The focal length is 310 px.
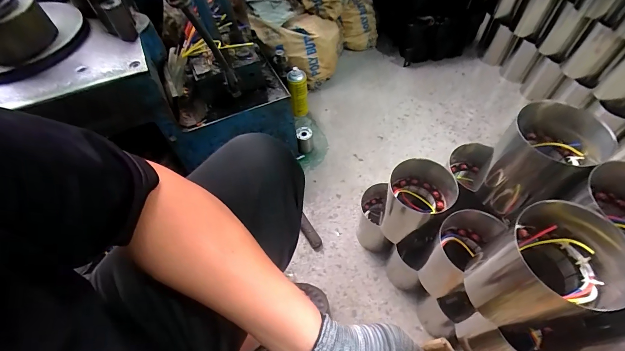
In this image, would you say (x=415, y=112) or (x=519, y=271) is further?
(x=415, y=112)

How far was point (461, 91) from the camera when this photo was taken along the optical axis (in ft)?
3.81

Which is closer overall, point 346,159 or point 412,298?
point 412,298

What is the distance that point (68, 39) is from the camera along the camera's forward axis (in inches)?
26.26

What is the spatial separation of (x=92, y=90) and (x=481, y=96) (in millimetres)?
1237

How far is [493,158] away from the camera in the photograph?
52.2 cm

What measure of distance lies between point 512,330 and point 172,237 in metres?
0.46

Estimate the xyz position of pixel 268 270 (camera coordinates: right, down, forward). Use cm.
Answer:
(-4.5, 9.9, 32.3)

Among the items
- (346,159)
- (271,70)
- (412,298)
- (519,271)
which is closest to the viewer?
(519,271)

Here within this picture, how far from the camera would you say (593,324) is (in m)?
0.37

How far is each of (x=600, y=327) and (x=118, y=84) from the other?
0.83 m

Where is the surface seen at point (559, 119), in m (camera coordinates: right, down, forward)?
(0.373, -0.085, 0.471)

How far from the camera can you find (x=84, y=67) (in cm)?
60.7

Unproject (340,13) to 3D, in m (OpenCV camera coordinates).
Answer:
(0.102, -0.595, 1.142)

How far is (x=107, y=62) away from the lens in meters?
0.61

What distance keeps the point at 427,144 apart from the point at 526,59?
49.6 centimetres

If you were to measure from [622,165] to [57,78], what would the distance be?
91.8 cm

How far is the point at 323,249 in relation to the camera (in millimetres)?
843

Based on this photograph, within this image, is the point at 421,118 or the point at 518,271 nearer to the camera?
the point at 518,271

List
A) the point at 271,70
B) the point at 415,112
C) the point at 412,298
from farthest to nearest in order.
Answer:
the point at 415,112 > the point at 271,70 > the point at 412,298

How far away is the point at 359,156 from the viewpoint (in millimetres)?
1009

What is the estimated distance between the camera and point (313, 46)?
3.597 feet

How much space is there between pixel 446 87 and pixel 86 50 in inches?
42.94
